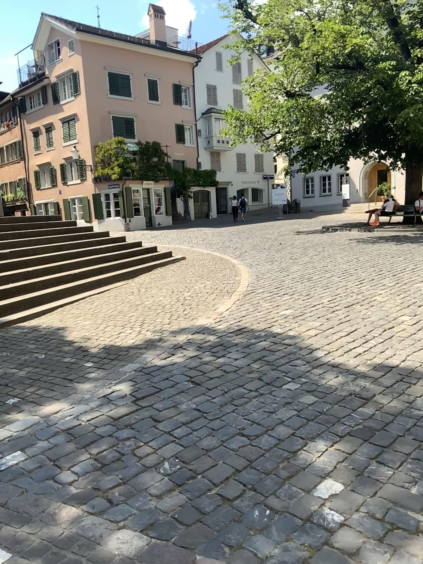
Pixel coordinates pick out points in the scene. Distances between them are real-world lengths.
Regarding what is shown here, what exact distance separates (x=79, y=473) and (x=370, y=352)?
8.99ft

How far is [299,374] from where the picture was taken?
389 cm

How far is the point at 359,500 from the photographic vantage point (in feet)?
7.56

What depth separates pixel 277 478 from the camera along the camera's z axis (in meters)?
2.51

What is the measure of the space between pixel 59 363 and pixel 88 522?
250 cm

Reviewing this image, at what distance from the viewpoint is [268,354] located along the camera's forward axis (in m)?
4.40

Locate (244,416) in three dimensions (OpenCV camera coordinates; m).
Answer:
(0.22, 0.93, 3.23)

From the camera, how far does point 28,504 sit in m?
2.39

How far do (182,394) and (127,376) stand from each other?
2.24 feet

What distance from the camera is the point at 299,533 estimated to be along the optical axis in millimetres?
2107

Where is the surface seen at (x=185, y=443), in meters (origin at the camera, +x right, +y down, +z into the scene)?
(-0.17, 1.01, 2.93)

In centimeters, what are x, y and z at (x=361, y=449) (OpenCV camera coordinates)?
(87, 99, 275)

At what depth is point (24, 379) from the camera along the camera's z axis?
4207mm

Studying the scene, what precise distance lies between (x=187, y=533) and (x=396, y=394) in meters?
1.96

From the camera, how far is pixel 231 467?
2.64m

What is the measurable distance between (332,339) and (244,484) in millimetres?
2490

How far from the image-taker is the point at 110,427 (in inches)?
125
